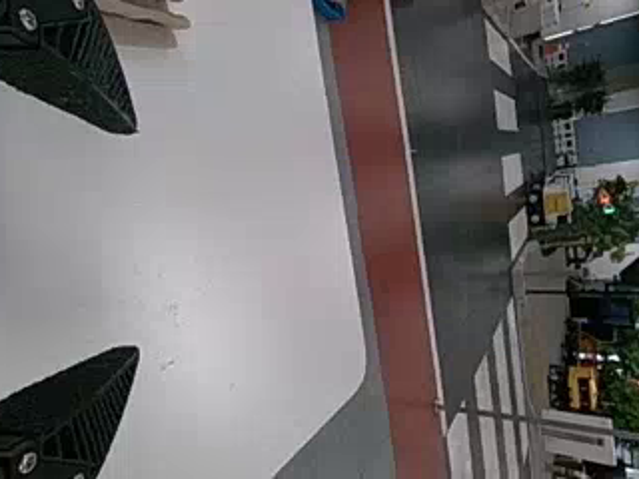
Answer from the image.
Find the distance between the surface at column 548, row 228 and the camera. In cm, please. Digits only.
813.1
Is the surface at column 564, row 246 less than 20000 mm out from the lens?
yes
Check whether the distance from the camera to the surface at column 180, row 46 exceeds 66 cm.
no
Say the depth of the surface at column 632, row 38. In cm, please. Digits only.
1101.1
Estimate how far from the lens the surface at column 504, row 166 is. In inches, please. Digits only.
249.7
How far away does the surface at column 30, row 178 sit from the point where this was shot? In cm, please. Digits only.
22.7
